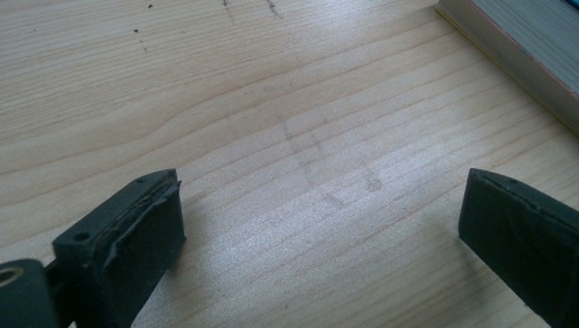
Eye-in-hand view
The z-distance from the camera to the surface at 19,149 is 11.0 centimeters.
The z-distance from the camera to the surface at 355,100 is 12.3 centimeters.
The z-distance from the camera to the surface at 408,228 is 10.1 centimeters.
